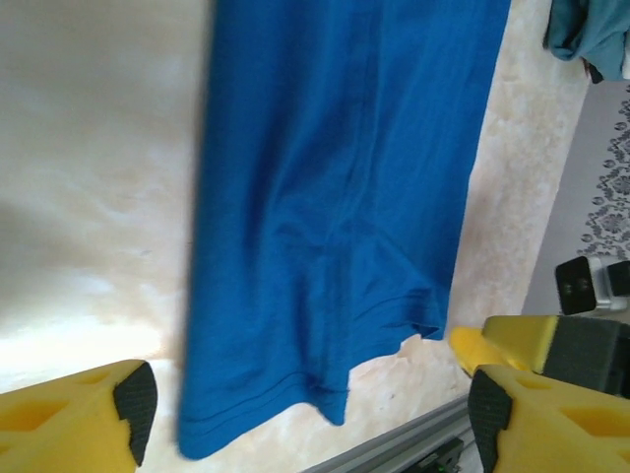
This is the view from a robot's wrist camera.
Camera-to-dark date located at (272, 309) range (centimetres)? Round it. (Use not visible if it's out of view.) not visible
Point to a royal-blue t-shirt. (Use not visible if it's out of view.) (335, 197)
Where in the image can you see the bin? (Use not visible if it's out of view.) not visible
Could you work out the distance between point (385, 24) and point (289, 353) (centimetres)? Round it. Roughly 17 cm
